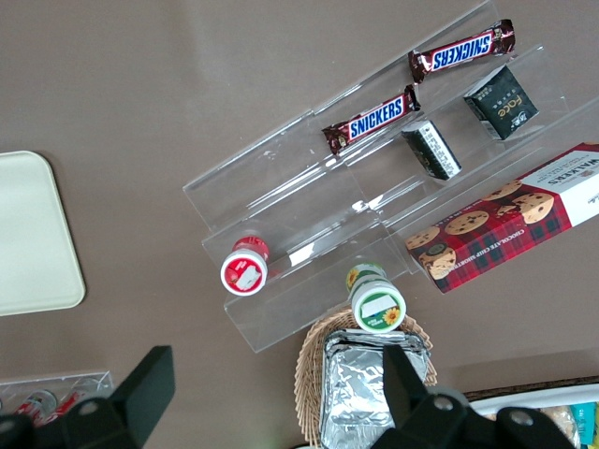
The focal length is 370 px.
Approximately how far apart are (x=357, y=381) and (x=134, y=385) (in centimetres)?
50.4

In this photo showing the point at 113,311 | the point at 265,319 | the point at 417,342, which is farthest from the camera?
the point at 113,311

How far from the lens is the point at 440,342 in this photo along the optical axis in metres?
0.643

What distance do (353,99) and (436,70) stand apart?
0.387 ft

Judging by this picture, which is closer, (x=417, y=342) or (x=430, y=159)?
(x=430, y=159)

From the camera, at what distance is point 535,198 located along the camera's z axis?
1.287 ft

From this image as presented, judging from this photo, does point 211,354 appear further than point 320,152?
Yes

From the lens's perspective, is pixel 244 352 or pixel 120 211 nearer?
pixel 120 211

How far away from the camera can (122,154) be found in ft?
1.837

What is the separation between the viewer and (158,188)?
22.52 inches

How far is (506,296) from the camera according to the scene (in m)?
0.622

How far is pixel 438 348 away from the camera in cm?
64.6

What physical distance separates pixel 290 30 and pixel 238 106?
0.421ft

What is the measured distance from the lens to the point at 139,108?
1.787 feet

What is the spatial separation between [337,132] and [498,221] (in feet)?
0.733

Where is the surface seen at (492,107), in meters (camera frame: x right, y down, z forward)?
(0.222, -0.136, 0.443)

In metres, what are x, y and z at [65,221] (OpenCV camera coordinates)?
(-0.373, -0.001, 0.581)

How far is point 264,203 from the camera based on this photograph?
22.53 inches

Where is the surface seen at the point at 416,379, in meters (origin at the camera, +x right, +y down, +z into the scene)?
(0.034, 0.048, 0.114)

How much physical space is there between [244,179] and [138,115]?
17.8 cm

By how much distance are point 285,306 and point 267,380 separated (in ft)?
0.735

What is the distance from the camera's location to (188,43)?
0.528m

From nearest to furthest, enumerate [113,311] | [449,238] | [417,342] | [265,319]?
[449,238] → [265,319] → [417,342] → [113,311]
